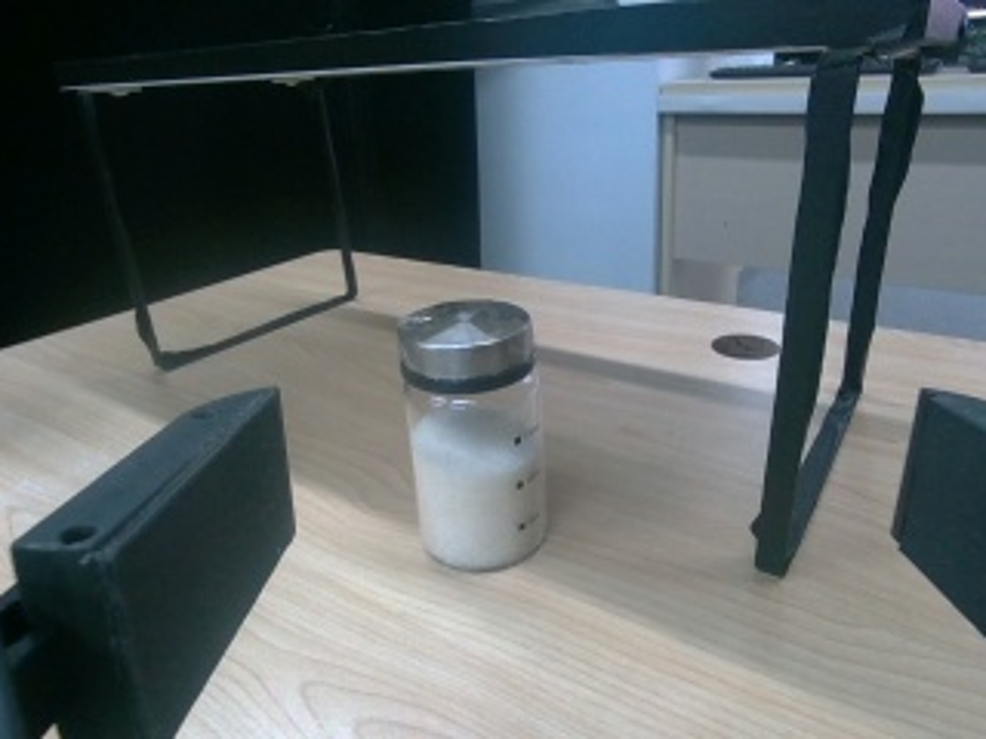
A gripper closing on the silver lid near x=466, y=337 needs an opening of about 60 mm.
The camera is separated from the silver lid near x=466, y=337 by 309 mm.
